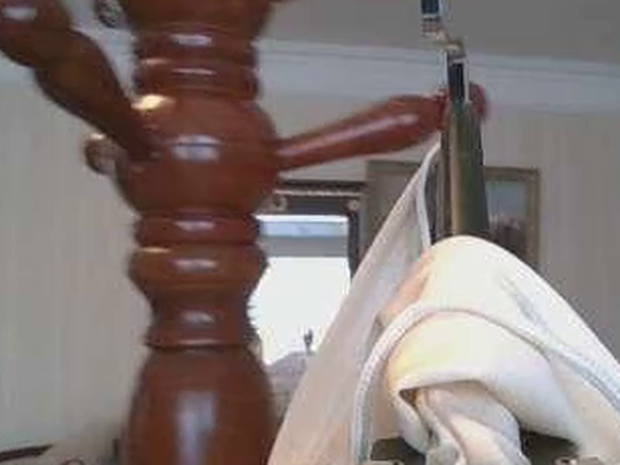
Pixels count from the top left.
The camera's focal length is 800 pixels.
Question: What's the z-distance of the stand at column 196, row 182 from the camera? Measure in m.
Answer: 0.40 meters

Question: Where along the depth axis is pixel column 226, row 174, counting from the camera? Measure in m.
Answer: 0.40 meters

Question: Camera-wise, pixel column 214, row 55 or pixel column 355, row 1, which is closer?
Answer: pixel column 214, row 55

